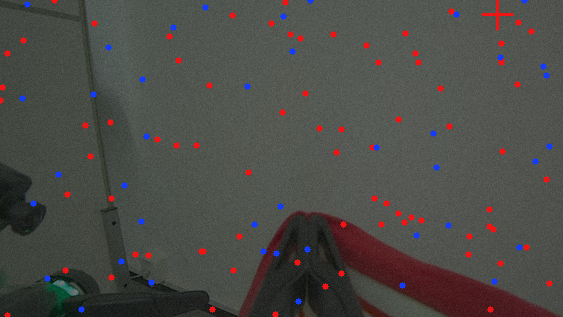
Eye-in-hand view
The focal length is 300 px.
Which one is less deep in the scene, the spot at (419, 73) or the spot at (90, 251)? Closer: the spot at (419, 73)
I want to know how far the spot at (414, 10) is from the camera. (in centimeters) Roughly 54.7 cm.
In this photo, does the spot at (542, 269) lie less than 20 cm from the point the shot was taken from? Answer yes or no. no
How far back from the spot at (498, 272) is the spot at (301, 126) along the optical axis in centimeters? 20.5 cm behind.
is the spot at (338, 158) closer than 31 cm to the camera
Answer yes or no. no
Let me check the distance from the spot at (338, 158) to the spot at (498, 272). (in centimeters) Straight line: 39.6 cm.
